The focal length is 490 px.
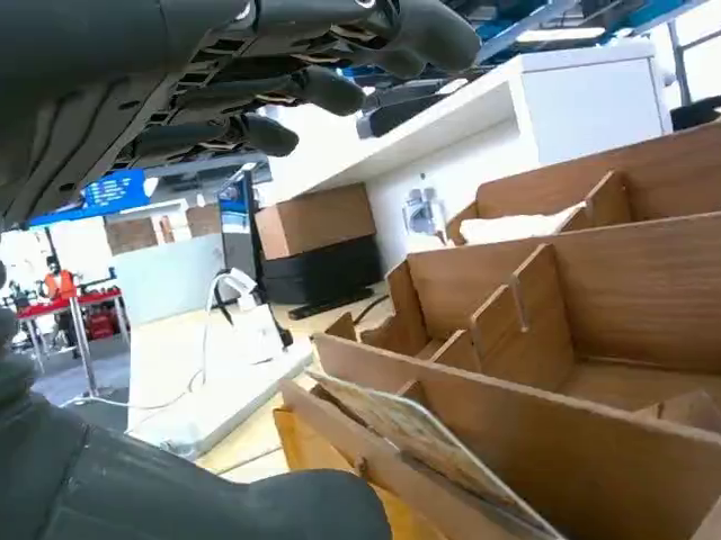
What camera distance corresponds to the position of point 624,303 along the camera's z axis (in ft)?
0.553

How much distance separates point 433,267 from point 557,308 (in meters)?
0.075

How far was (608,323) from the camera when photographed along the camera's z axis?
0.175m

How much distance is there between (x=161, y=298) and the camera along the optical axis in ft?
4.517

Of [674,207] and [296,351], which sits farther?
[296,351]

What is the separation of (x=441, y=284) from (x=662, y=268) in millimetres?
107

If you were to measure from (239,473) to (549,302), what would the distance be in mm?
211

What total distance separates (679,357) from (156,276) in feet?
4.594

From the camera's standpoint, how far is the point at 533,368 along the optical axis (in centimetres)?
17.7

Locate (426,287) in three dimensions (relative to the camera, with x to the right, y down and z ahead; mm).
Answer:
(35, 9, 256)

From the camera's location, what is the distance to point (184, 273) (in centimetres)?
140.2

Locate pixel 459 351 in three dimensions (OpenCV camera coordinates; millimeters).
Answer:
(33, 27, 161)

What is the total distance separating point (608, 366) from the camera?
179 millimetres

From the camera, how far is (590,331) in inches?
7.17

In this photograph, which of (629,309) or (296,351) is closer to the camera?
(629,309)

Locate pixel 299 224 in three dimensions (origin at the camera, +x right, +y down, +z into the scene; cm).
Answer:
(-12.3, -9.1, 97.6)

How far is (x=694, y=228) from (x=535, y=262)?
51 mm

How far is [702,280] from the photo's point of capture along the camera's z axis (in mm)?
147

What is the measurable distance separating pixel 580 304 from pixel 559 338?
0.050 ft

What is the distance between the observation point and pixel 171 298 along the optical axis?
138.5cm
